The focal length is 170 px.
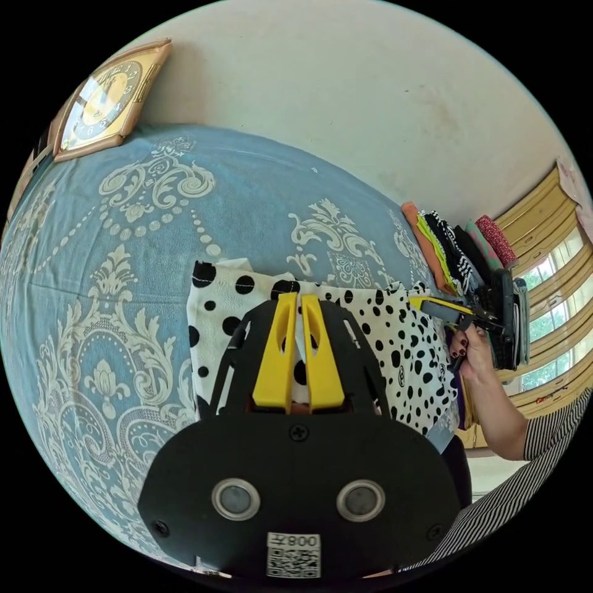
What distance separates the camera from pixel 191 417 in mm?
144

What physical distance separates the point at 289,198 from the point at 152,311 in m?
0.345

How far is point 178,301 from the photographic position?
0.607ft

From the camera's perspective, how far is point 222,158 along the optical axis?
12.18 inches

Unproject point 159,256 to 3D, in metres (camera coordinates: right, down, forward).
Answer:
(-0.193, -0.061, 0.189)

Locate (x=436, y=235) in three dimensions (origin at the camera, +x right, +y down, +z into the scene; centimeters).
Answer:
(62.8, -29.8, 61.1)

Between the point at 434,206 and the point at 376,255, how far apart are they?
907mm

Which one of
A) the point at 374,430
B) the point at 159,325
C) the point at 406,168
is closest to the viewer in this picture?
the point at 374,430

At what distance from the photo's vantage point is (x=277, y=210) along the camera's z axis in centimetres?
32.1

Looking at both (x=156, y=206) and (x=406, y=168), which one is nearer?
(x=156, y=206)

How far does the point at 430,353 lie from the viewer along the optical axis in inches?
13.62

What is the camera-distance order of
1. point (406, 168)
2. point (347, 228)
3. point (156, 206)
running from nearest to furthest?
point (156, 206), point (347, 228), point (406, 168)

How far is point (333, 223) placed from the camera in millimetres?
393

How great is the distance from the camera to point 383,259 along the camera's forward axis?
447mm

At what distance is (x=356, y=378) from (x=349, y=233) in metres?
0.411

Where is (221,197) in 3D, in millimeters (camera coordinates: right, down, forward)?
(-145, -190, 270)

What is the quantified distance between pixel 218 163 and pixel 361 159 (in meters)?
0.602

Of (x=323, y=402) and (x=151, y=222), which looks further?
(x=151, y=222)

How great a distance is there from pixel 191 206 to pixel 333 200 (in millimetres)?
371

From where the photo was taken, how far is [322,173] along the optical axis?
18.88 inches

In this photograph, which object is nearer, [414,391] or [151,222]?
[151,222]

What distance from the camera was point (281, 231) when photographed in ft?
1.001

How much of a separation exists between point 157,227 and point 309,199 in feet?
1.102
